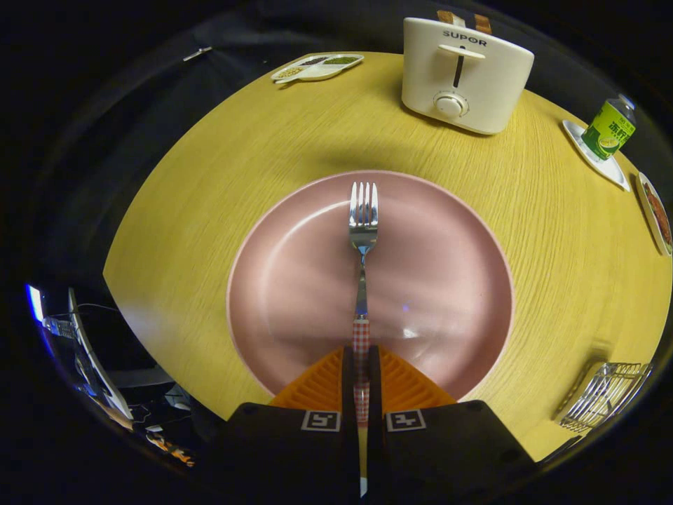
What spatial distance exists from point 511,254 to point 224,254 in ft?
0.843

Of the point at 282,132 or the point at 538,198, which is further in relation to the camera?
the point at 282,132

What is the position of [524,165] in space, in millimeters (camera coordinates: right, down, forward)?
(206, -119, 176)

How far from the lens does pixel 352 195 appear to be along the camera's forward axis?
0.176 m

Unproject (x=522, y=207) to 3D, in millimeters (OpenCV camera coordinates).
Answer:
(175, -52, 163)

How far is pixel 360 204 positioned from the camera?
0.575ft

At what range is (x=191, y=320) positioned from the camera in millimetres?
193

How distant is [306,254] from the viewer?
178mm

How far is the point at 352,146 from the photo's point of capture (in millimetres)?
217

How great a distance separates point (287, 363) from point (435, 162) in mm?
245

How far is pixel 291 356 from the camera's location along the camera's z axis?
0.517 feet

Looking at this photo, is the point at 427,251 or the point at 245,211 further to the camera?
the point at 245,211

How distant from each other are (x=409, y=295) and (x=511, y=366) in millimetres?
119

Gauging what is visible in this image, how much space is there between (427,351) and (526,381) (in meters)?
0.111

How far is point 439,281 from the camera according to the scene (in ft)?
0.505

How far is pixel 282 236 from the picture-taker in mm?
180

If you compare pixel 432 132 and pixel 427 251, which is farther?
pixel 432 132

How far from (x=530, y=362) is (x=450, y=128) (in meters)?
0.296

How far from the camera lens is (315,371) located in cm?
10.6

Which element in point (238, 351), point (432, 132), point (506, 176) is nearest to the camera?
point (238, 351)

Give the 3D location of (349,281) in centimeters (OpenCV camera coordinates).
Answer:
(0.9, 2.4, 16.7)

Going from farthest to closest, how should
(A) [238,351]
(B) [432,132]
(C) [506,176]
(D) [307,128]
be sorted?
(D) [307,128], (B) [432,132], (C) [506,176], (A) [238,351]

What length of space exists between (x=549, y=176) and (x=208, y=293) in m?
0.398
